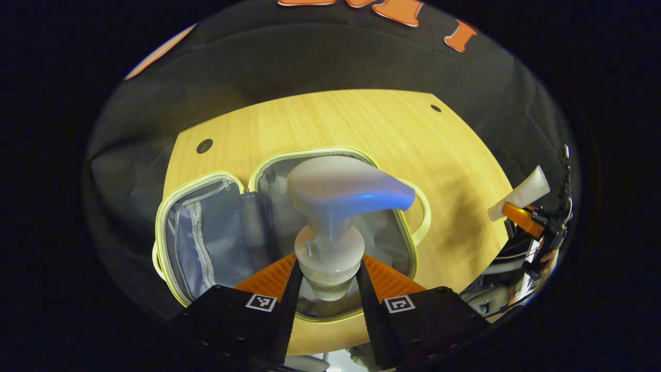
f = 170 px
depth of the spot at pixel [329, 131]
Round it. 42 cm
Using depth, how far is the wooden table @ [372, 128] from the small yellow-trimmed suitcase @ [206, 237]? Round it. 50 cm
how about the wooden table @ [372, 128], is it farther than 70 cm from the camera no
Distance to the small yellow-trimmed suitcase @ [206, 237] exceeds distance to the spot at pixel [247, 293] by how much? Round it. 17 cm
Find how much deeper the spot at pixel [429, 249] is than the spot at pixel [353, 252] in this image. Round it. 18 cm
